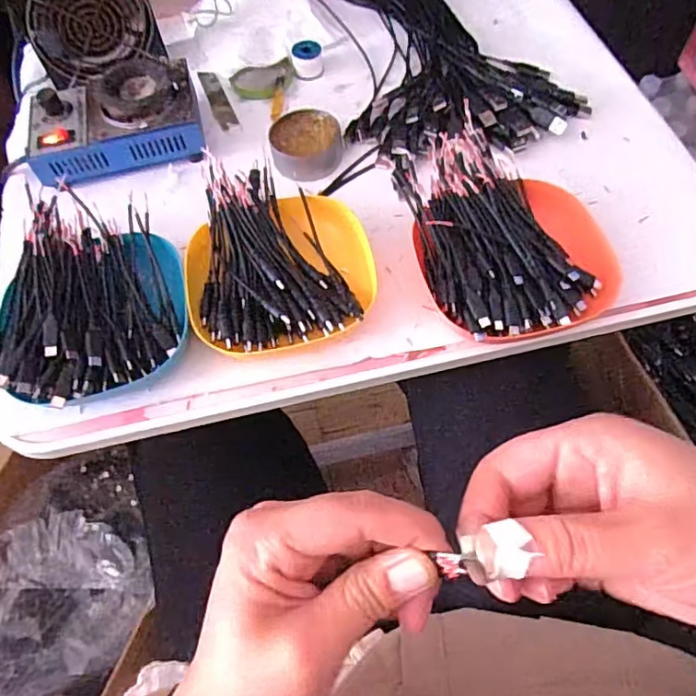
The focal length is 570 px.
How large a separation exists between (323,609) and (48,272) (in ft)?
1.122

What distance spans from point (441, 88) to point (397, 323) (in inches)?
9.67

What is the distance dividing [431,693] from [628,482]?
0.160m

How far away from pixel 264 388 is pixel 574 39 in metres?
0.472

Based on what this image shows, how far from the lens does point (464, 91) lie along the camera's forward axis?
1.711ft

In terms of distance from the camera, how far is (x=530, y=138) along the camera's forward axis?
0.507 metres

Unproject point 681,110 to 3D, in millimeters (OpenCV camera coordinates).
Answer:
(530, -378, 907)

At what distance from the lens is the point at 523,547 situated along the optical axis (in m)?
0.195

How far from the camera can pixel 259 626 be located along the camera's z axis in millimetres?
202

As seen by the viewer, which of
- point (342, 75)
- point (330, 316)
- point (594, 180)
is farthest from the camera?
point (342, 75)

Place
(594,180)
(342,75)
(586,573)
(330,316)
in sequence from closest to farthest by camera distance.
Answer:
(586,573) → (330,316) → (594,180) → (342,75)

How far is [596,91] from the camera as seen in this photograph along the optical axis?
1.742 ft

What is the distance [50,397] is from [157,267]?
0.415ft

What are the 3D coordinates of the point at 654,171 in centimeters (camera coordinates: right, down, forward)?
(25.9, -14.9, 48.4)

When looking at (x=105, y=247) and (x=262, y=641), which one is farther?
(x=105, y=247)

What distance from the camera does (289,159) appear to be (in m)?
0.499

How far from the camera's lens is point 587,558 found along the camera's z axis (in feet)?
0.627

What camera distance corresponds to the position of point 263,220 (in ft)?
1.452

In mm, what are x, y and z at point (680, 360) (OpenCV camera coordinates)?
(371, 14, 636)

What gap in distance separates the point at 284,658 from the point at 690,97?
3.408 feet

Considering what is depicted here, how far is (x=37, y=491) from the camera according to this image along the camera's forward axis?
29.04 inches

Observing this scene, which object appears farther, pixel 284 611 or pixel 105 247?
pixel 105 247

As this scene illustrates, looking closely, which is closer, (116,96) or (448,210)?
(448,210)
